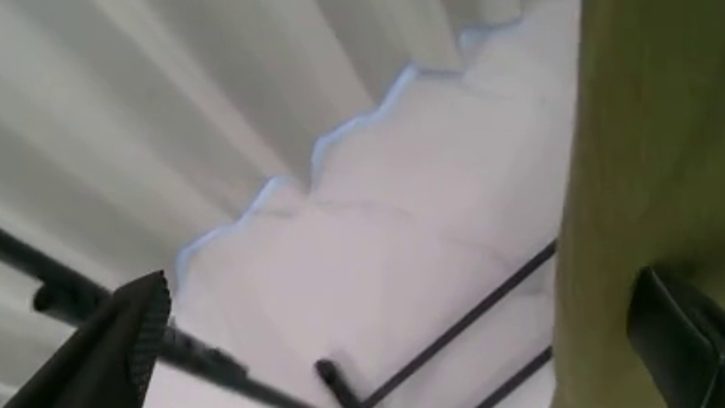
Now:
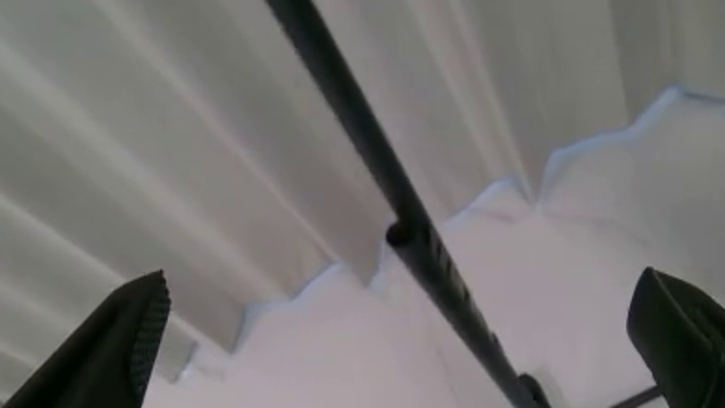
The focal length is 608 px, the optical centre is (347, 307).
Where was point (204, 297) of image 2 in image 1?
[1, 352]
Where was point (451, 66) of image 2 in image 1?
[186, 83]
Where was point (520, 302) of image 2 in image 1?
[310, 292]
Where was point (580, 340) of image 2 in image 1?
[365, 316]
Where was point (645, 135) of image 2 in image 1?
[393, 114]
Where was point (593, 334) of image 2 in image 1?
[375, 309]
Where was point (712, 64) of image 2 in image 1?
[431, 43]
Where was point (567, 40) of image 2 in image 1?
[293, 41]
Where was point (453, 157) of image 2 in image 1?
[220, 166]
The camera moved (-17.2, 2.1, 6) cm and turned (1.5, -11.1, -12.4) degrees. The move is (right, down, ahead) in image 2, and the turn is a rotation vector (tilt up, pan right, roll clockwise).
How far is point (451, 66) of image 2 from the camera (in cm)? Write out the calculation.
Match in image 1: (186, 83)
Lens distortion: small
Without the rotation = (186, 83) rotated by (-1.5, 11.1, 12.4) degrees = (355, 90)
Parallax in x = 355 - 451 = -96 px
Pixels from centre = 355 - 347 = 8 px
Depth = (focal length * move right - pixels from centre * move ahead) / parallax = (608 * (-17.2) - 8 * 6) / (-96) = (-10457.6 - 48) / (-96) = -10505.6 / (-96) = 109.4 cm
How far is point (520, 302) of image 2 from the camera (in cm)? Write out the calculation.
Match in image 1: (310, 292)
Lens distortion: small
Without the rotation = (310, 292) rotated by (-1.5, 11.1, 12.4) degrees = (430, 313)
Parallax in x = 430 - 520 = -90 px
Pixels from centre = 430 - 347 = 83 px
Depth = (focal length * move right - pixels from centre * move ahead) / parallax = (608 * (-17.2) - 83 * 6) / (-90) = (-10457.6 - 498) / (-90) = -10955.6 / (-90) = 121.7 cm
